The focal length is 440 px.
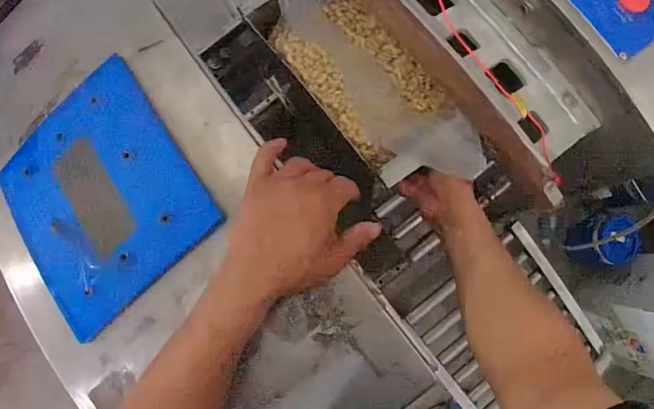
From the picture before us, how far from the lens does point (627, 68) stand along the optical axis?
1.368 ft

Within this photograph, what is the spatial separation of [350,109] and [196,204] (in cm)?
34.7

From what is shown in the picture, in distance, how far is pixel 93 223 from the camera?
41.5 cm

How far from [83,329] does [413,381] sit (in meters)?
0.35

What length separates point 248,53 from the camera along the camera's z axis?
127.1cm

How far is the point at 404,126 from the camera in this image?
2.182 ft

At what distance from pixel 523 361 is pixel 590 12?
410 mm

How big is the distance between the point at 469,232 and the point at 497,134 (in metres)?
0.16

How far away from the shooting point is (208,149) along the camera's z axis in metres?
0.43

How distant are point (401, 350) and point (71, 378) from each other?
0.38 metres

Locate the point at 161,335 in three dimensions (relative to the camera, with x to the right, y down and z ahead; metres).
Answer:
(-0.176, 0.131, 0.416)

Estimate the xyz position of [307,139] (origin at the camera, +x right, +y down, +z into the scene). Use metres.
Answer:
(-0.056, -0.181, 1.194)

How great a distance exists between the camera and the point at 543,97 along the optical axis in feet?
1.83

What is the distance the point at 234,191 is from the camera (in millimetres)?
426

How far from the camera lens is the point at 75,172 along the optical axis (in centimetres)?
42.7

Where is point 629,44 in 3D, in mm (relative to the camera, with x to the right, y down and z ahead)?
(351, -207, 403)

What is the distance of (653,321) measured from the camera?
0.89 meters
